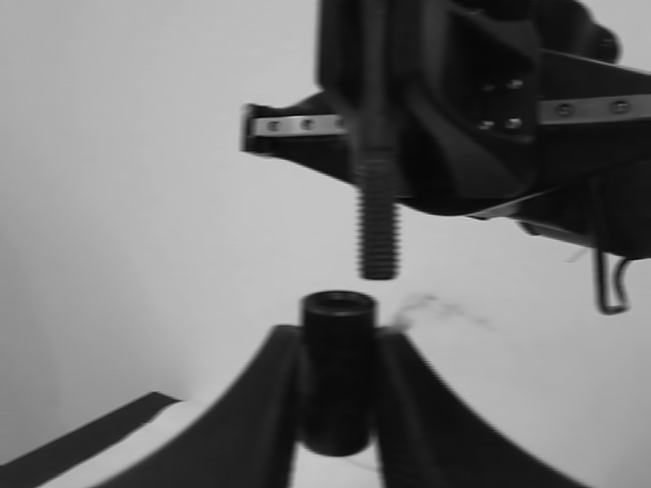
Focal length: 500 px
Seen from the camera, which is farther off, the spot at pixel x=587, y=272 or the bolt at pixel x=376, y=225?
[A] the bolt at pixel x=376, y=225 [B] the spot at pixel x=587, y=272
[B] the spot at pixel x=587, y=272

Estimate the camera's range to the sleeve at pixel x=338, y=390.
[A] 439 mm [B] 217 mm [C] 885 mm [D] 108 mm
[D] 108 mm

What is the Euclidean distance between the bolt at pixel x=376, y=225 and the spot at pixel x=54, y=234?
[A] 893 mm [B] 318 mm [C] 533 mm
[A] 893 mm

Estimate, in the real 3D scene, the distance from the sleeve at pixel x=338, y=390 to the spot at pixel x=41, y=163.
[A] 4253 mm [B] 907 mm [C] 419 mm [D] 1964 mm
[B] 907 mm

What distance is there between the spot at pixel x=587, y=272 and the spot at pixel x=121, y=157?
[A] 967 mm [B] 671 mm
[B] 671 mm

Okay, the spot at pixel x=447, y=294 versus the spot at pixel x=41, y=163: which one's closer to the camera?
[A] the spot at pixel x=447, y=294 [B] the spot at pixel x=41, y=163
[A] the spot at pixel x=447, y=294

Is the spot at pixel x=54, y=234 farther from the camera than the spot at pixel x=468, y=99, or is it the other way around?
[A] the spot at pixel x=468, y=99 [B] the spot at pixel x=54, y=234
[B] the spot at pixel x=54, y=234

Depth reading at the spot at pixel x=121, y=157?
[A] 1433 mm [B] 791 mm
[B] 791 mm

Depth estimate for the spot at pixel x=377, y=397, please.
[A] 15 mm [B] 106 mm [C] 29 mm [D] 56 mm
[B] 106 mm

